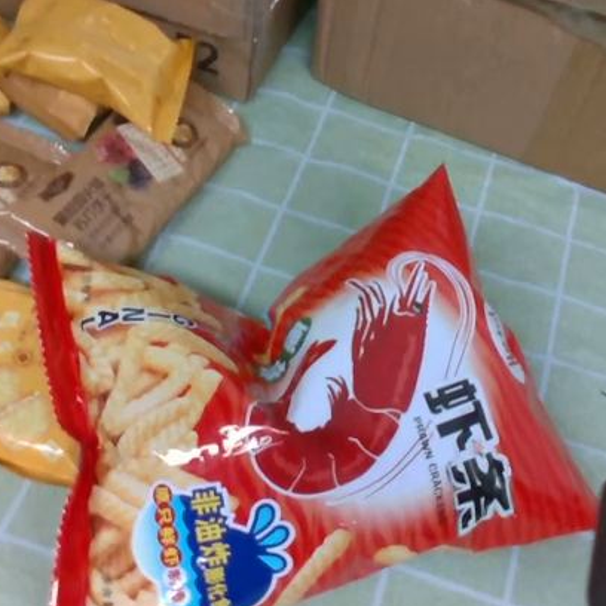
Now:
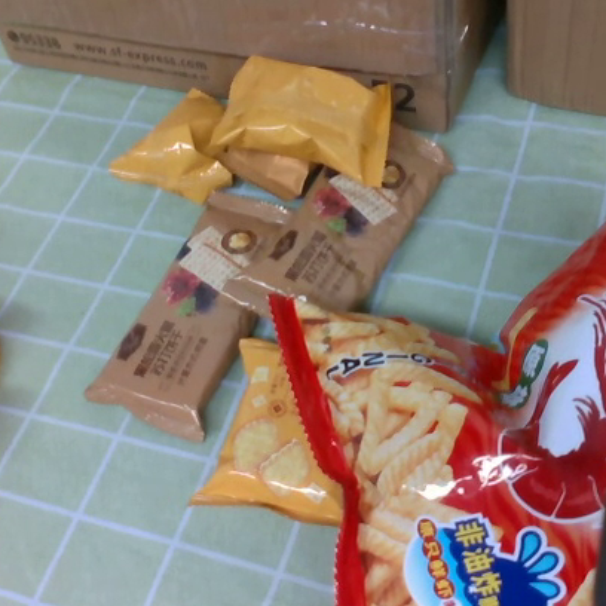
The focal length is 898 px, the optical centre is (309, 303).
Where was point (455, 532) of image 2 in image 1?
[191, 500]
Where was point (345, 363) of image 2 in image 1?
[102, 315]
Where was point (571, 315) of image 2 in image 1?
[337, 297]
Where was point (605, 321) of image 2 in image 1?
[367, 306]
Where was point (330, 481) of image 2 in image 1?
[69, 439]
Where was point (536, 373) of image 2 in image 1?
[296, 349]
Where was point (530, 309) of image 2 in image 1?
[301, 287]
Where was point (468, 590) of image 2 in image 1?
[196, 559]
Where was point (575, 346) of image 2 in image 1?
[336, 327]
